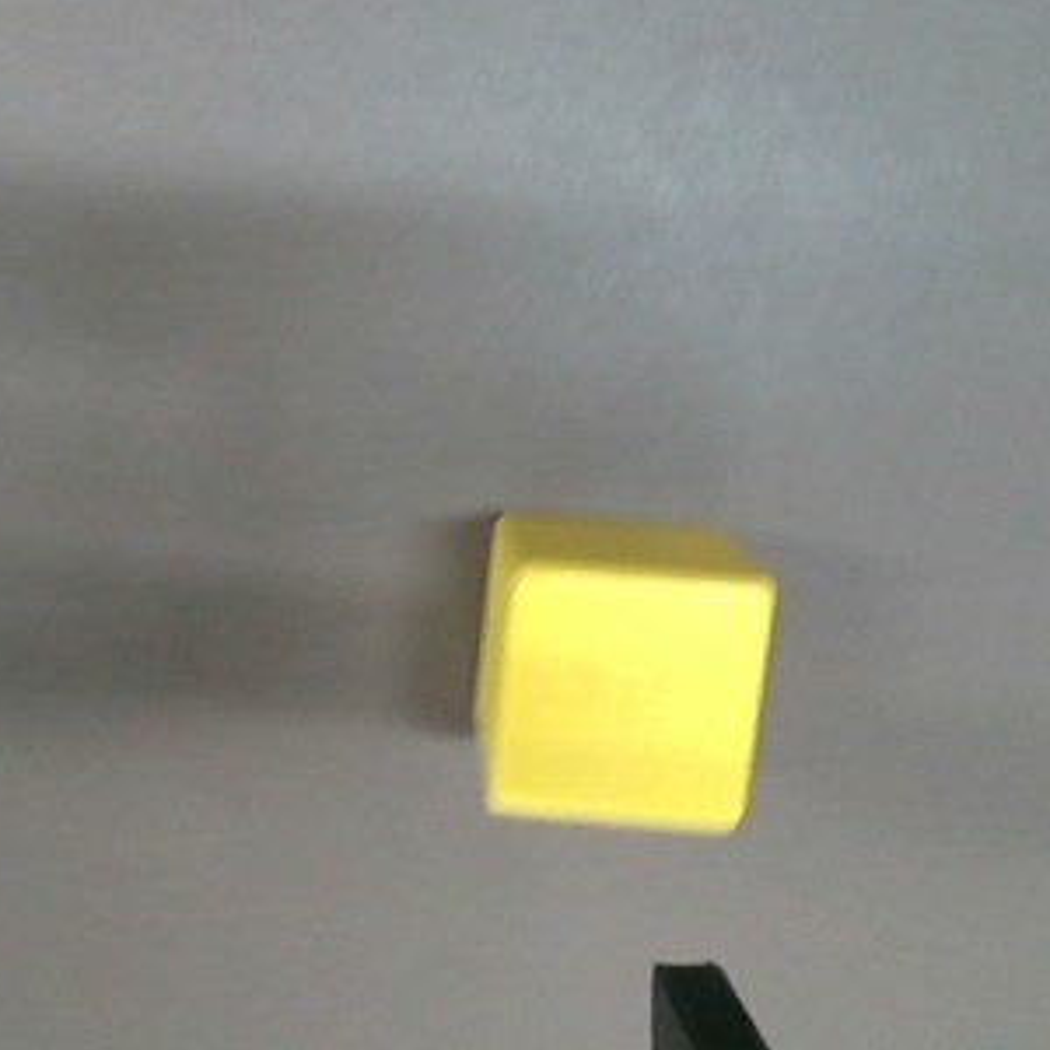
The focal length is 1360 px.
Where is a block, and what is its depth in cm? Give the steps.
Position in the image: (624, 666)
Opposite edges: (607, 823), (637, 527)
Size in the image = √((637 − 607)² + (823 − 527)²) = 298 px
Physical size ≈ 5.9 cm
Distance from the camera = focal length × physical size / size in the image = 1360 × 5.9 / 298 = 26.9 cm
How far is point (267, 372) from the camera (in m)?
0.288
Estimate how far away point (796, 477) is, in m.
0.287
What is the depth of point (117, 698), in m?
0.304
